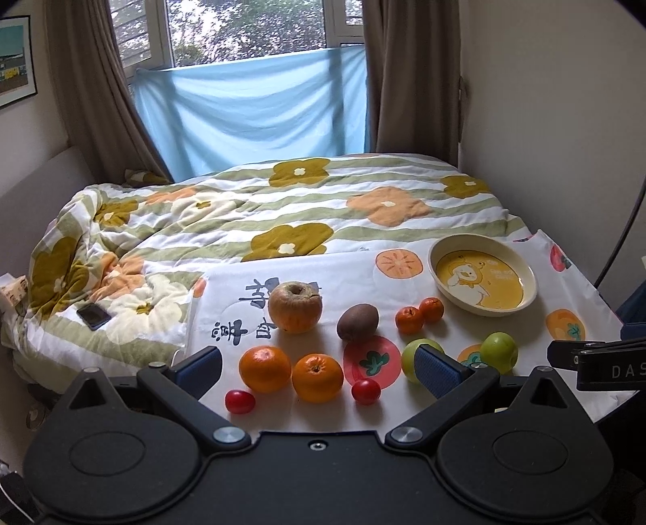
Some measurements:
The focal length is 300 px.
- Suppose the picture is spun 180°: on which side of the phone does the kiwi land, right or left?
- left
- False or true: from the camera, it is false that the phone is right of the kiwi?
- true
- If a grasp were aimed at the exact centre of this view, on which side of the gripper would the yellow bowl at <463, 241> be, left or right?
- right
